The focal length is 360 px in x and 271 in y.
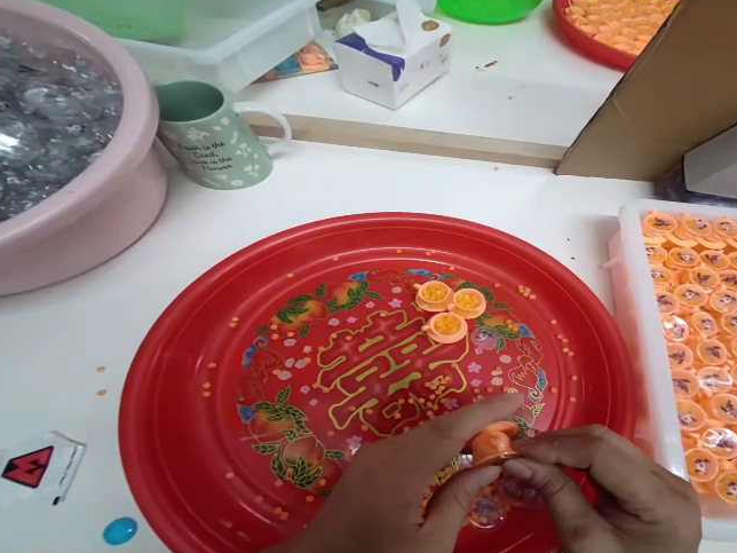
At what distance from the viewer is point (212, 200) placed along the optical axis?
1.554ft

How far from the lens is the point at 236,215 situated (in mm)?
469

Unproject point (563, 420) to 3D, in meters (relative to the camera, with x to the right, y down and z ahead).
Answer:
(0.175, 0.174, 0.292)

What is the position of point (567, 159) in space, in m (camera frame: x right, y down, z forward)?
(0.244, -0.194, 0.414)

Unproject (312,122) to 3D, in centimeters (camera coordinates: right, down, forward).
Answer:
(-6.6, -25.6, 49.3)

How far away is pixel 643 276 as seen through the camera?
0.287 metres

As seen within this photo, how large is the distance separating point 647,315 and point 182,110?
513mm

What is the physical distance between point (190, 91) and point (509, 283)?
0.400 metres

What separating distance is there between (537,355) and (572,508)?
18.6 cm

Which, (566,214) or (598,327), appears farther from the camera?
(566,214)

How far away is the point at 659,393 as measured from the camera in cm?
23.9

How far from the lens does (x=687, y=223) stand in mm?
302

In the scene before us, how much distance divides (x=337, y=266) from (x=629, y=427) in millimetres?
333

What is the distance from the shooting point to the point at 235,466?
31.7 centimetres

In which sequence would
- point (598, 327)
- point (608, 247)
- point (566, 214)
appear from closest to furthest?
point (598, 327)
point (608, 247)
point (566, 214)

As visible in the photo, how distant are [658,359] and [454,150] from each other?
15.52 inches

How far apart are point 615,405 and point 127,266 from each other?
506mm

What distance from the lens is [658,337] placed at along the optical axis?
0.257 meters

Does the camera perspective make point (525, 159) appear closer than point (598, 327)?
No

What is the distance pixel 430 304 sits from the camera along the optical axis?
13.90 inches

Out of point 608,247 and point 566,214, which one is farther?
point 566,214

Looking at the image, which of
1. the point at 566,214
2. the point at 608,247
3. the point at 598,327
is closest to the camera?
the point at 598,327

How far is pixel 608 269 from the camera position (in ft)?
1.193
